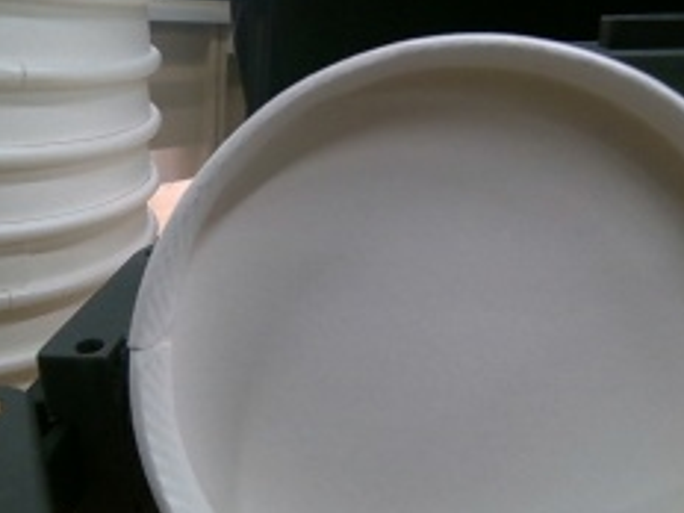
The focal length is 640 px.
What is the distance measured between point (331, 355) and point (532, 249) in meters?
0.029

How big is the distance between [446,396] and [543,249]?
0.022 metres

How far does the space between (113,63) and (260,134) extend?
0.213 ft

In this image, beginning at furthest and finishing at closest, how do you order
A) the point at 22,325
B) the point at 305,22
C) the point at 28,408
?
the point at 305,22
the point at 22,325
the point at 28,408

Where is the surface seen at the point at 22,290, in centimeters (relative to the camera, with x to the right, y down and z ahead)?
(-6.0, 0.6, 12.3)

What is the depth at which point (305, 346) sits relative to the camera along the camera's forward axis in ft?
0.266

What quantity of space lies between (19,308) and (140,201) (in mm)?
33

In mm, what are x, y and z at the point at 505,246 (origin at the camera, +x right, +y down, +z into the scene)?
(21, -1, 80)

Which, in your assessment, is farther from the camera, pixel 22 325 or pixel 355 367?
pixel 22 325

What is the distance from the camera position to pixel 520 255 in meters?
0.080

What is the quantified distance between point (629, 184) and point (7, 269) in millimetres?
107

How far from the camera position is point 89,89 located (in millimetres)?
122

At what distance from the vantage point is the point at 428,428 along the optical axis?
80 mm

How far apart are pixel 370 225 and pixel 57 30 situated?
7.1 centimetres

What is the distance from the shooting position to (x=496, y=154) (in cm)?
7.9

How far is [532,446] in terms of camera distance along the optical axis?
0.078m

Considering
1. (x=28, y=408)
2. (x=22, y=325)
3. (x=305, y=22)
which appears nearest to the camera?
(x=28, y=408)

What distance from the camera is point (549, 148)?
0.078m

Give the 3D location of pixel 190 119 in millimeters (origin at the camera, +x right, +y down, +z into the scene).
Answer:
(-448, -408, 1940)

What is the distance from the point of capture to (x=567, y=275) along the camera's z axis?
0.079 metres

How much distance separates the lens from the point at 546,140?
7.8 centimetres

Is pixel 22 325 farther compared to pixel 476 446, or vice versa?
pixel 22 325

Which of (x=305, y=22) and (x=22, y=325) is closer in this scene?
(x=22, y=325)
